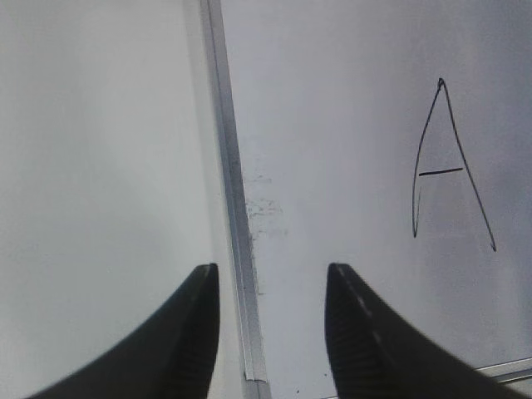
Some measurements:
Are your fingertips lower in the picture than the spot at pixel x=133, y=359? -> no
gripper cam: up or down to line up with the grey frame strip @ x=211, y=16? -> up
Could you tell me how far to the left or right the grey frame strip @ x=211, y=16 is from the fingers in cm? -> left: 5.3 cm
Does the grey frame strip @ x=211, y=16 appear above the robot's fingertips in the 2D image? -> yes
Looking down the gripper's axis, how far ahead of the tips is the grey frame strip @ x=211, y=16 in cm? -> 29.5 cm
